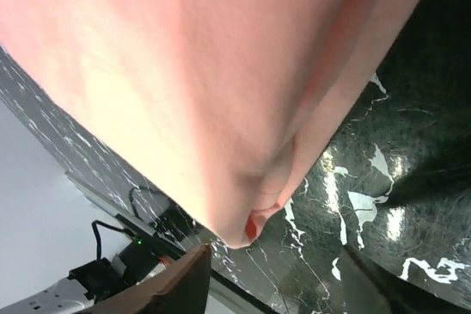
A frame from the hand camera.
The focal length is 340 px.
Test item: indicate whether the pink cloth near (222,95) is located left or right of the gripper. left
